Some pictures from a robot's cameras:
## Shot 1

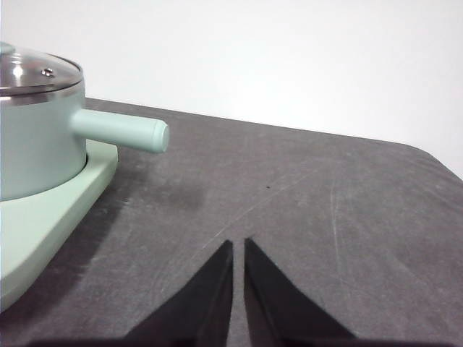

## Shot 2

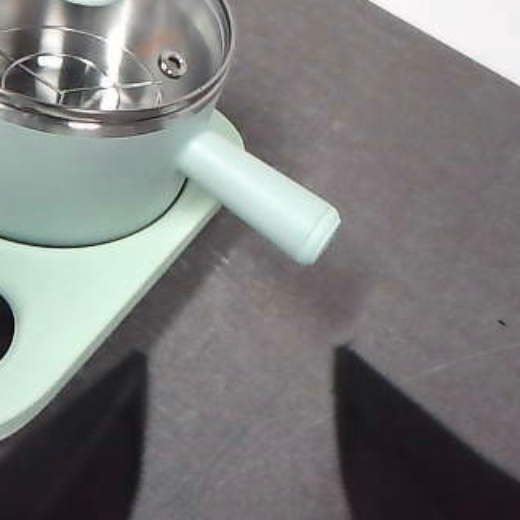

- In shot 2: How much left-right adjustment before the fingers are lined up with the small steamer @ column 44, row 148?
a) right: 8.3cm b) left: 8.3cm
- b)
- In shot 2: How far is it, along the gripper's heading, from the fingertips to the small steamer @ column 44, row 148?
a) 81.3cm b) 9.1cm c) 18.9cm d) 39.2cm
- c)
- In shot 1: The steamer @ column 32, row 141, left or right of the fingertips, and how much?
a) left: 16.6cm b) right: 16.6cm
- a)
